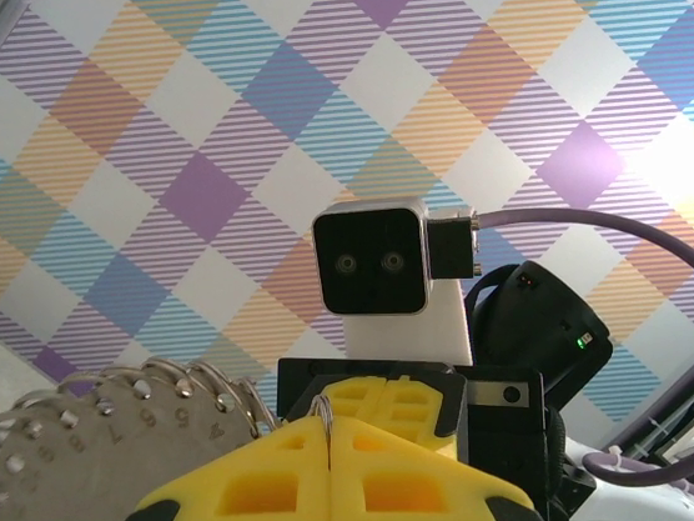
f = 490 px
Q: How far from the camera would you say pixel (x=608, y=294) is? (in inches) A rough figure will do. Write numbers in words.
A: twenty-seven inches
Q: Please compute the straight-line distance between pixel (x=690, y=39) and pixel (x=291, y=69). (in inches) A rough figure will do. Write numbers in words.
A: twenty inches
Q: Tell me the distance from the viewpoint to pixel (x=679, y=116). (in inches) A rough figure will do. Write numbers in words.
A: twenty-five inches
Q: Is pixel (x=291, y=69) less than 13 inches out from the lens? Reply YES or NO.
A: NO
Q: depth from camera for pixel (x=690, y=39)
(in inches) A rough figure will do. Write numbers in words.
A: twenty-four inches
